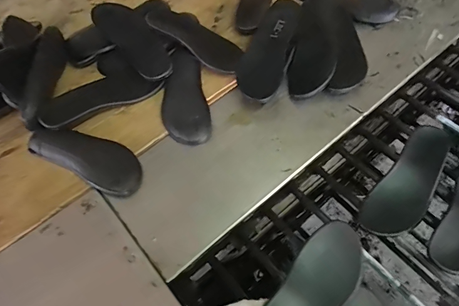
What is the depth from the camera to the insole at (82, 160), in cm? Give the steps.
Edge pixels: (33, 131), (140, 185)
Actual size parallel to the image plane ≈ 23.0 cm
Size in the image = √((140 - 33)² + (185 - 131)²) = 120 px
Focal length ≈ 370 px
Distance = focal length × actual size / size in the image = 370 × 23.0 / 120 = 70.9 cm
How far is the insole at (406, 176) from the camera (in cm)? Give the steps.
Edge pixels: (447, 132), (374, 234)
Actual size parallel to the image plane ≈ 22.6 cm
Size in the image = √((447 - 374)² + (234 - 132)²) = 125 px
Distance = focal length × actual size / size in the image = 370 × 22.6 / 125 = 66.9 cm
